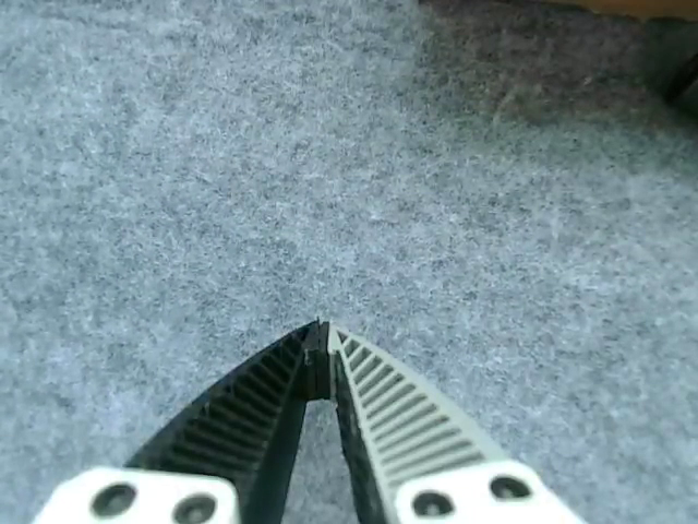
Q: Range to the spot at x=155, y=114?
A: 13.8 cm
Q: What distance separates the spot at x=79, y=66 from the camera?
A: 13.9 cm
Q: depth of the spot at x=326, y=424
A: 13.0 cm
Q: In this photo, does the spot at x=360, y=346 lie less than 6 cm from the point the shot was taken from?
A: No
